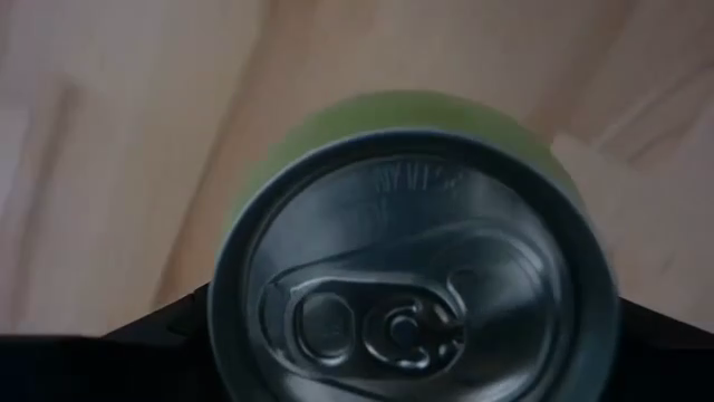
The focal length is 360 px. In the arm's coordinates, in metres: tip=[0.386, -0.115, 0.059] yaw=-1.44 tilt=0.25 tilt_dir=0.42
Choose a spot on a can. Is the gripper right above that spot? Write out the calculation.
Can: pixel (413, 285)
Spot straight below the gripper: (392, 267)
Offset right in the image ≈ 0.003 m
Offset up in the image ≈ 0.012 m (as if seen from straight overhead; perspective puts the point's pixel below the landing spot)
Image right, in the arm's axes = (cos(yaw), sin(yaw)) = (cos(-1.44), sin(-1.44)) = (0.130, -0.991)
Image up, in the arm's axes = (-sin(yaw), cos(yaw)) = (0.991, 0.130)
Move = offset right × image right + offset up × image up = 0.003 × (0.130, -0.991) + 0.012 × (0.991, 0.130) = (0.012, -0.001) m
Target = tip + move = (0.386, -0.115) + (0.012, -0.001) = (0.398, -0.116) m
Distance to move = √(0.012² + (-0.001)²) = 0.012 m
Lined up (within 0.02 m)? 0.012 < 0.02, so yes
